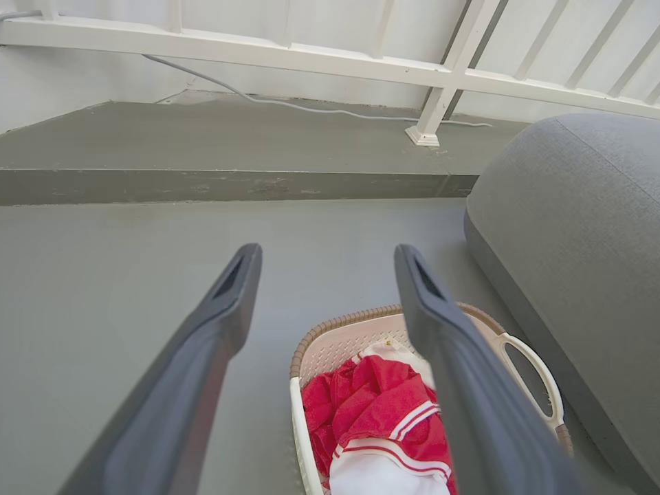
Locate a raised grey step and estimate the distance from the camera (cm). Return JSON.
Answer: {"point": [186, 182], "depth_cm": 59}
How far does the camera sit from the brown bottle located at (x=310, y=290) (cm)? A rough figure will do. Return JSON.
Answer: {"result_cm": null}
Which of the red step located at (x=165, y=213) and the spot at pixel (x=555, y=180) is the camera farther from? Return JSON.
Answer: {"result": null}
basket visible? Return JSON.
Answer: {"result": true}
Point to the white railing, then give the depth in cm. Return JSON.
Answer: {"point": [441, 69], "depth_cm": 71}
